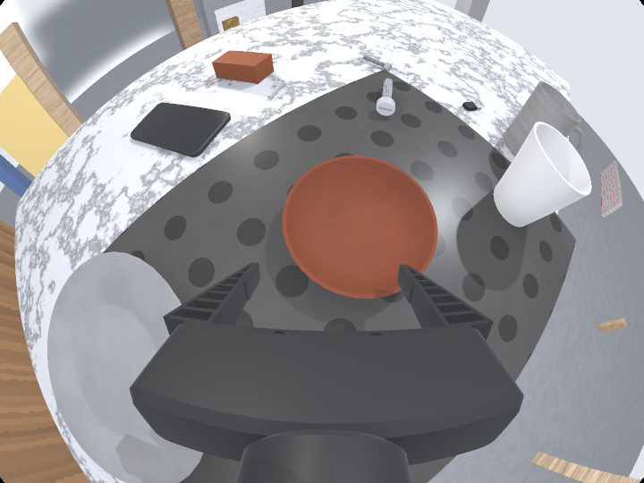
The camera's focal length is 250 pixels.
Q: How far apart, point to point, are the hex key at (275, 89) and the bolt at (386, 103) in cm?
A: 14
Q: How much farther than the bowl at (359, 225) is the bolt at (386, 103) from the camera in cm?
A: 4
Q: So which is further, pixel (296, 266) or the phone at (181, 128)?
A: phone at (181, 128)
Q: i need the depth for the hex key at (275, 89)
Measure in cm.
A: 27
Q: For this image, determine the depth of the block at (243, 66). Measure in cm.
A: 27
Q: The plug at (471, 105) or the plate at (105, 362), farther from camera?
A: plug
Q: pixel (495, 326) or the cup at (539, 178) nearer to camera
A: cup at (539, 178)
